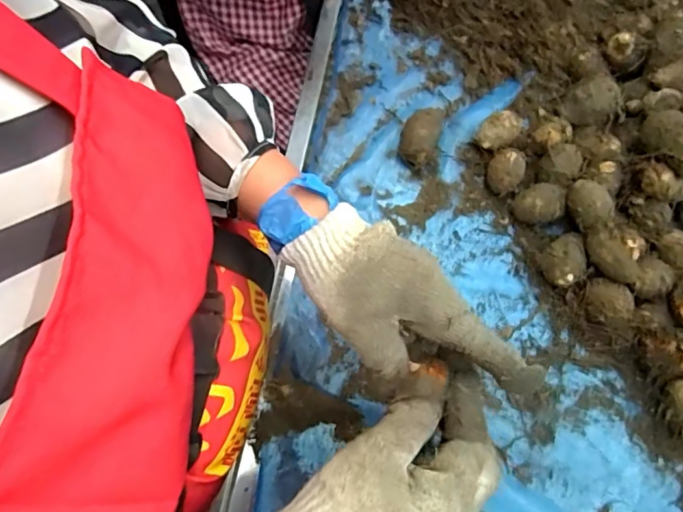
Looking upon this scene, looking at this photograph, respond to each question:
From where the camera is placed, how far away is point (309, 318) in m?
0.49

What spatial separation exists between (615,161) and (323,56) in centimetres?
31.3

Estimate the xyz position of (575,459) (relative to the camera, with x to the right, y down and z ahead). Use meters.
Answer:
(0.205, 0.178, 0.456)

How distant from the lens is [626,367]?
0.47m

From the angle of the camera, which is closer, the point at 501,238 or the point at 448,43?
the point at 501,238

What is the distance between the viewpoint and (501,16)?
1.866 feet

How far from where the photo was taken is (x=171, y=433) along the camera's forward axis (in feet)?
0.80

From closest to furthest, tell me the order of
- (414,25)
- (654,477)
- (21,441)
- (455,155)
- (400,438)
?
(21,441)
(400,438)
(654,477)
(455,155)
(414,25)

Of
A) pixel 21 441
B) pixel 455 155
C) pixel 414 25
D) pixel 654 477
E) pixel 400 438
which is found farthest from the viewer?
pixel 414 25

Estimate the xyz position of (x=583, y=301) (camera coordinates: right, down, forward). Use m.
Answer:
(0.221, 0.042, 0.474)

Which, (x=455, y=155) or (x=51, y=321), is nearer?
(x=51, y=321)

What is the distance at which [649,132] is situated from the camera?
476mm

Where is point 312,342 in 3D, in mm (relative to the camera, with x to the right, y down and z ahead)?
(-26, 80, 479)

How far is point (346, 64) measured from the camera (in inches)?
22.52

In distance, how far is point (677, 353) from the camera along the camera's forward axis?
433 millimetres

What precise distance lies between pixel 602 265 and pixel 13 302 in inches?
17.59

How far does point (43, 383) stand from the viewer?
18.7cm

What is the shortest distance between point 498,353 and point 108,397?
0.21m

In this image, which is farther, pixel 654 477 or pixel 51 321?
pixel 654 477

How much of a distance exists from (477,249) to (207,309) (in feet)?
0.94

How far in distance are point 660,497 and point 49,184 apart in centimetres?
51.0

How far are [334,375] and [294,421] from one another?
0.174ft

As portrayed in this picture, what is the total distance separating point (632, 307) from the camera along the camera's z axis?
464 millimetres
